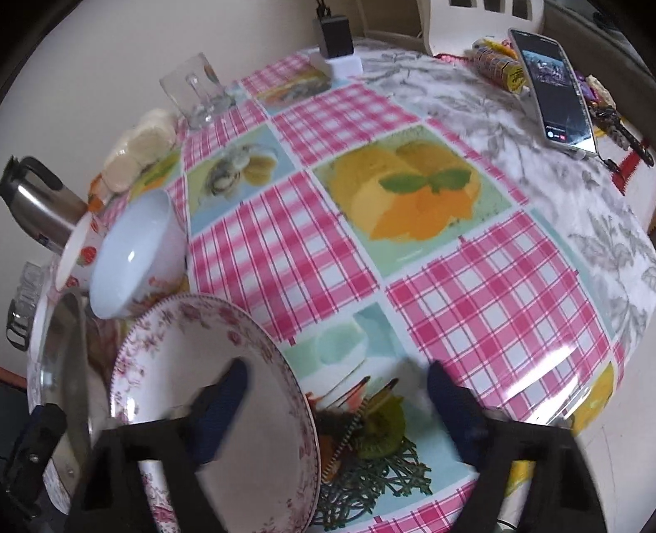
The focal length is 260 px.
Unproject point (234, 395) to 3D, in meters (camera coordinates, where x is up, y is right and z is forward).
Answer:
(-0.048, -0.036, 0.084)

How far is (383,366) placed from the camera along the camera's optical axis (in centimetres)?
12.6

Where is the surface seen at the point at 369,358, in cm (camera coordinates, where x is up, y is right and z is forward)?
(-4.9, 2.2, 13.0)

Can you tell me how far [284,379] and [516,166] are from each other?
9.11 inches

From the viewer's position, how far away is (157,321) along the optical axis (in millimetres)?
152

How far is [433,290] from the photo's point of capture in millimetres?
137

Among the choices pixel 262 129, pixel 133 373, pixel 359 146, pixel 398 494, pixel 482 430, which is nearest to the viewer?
pixel 482 430

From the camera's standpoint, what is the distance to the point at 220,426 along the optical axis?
70 mm

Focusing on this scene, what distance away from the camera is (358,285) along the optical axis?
15.1 centimetres

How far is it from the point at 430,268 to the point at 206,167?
0.848 feet

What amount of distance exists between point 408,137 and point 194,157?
0.254 m

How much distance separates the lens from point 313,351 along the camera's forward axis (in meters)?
0.140

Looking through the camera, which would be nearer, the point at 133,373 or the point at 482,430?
the point at 482,430

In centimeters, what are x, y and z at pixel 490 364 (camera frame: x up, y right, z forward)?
(-5.0, 8.7, 10.9)

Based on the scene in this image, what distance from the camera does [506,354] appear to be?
0.109m

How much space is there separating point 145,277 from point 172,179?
0.208 m

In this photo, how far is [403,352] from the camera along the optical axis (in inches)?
4.98

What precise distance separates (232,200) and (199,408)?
18.7 cm

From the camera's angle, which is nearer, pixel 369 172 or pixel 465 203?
pixel 465 203

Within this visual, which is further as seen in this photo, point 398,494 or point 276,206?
point 276,206

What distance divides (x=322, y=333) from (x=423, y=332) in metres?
0.057

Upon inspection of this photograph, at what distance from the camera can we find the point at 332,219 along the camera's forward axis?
6.93 inches

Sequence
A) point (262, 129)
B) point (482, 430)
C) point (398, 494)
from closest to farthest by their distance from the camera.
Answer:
1. point (482, 430)
2. point (398, 494)
3. point (262, 129)
